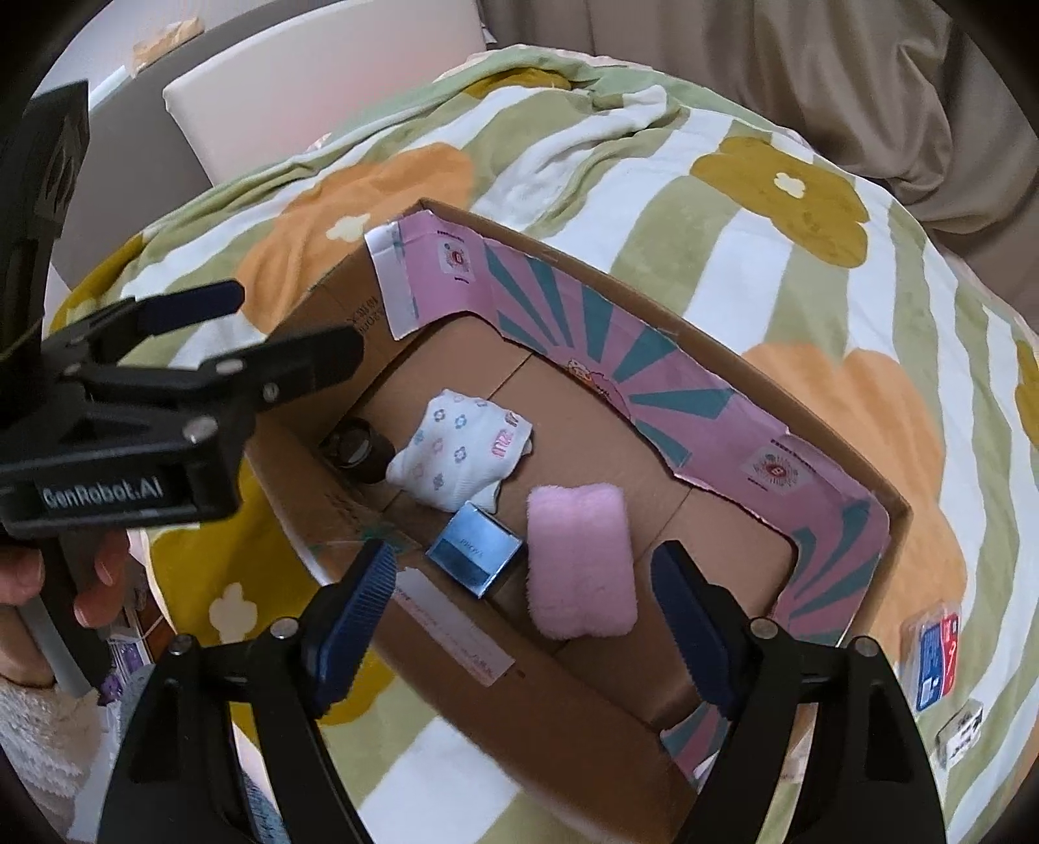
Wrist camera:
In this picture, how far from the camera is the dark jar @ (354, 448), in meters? About 0.235 m.
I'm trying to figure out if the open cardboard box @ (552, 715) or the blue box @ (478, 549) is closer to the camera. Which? The open cardboard box.
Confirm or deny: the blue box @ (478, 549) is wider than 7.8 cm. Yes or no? No.
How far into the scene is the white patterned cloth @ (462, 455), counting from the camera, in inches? About 8.1 in.
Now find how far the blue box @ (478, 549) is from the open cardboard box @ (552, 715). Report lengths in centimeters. About 8.9 cm.
